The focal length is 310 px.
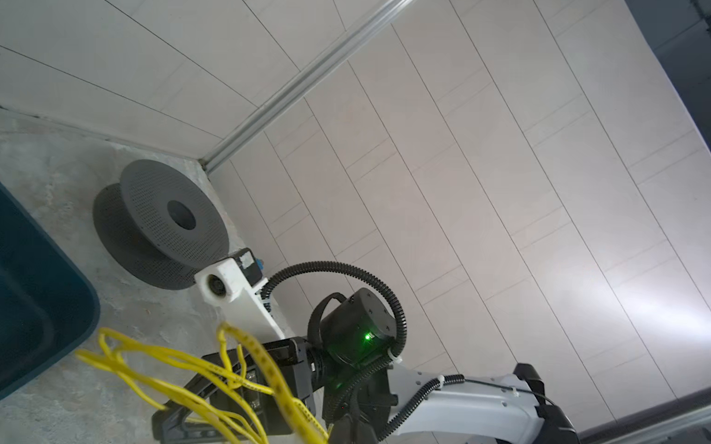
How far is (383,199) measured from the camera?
783 mm

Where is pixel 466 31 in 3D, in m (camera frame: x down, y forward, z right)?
(-0.385, 0.742, 0.243)

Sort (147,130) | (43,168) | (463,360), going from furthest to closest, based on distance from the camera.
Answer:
(463,360) → (147,130) → (43,168)

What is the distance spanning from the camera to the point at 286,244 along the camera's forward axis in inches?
32.68

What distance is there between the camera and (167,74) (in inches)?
22.50

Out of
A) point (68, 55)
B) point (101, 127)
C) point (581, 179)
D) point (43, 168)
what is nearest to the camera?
point (43, 168)

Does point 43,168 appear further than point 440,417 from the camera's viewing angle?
Yes

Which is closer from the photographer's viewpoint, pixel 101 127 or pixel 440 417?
pixel 440 417

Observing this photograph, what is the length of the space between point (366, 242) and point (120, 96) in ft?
1.826

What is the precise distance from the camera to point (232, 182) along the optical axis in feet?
2.800

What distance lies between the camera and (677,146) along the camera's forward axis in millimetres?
671

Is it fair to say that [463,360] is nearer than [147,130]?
No

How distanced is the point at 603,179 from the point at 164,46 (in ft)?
2.871

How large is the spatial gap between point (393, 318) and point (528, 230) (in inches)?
21.29

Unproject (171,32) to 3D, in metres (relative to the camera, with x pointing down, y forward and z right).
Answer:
(-0.275, 0.515, -0.290)

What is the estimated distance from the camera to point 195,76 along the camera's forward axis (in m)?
0.610

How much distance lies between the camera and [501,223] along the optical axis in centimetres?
73.6

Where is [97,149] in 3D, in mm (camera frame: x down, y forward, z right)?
(-111, 520, -430)

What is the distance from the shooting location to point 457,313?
29.72 inches

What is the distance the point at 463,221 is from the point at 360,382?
0.531 m

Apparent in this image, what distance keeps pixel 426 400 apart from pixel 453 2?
0.766 meters

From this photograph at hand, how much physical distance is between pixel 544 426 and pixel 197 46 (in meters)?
0.727

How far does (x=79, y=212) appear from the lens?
42.9 cm
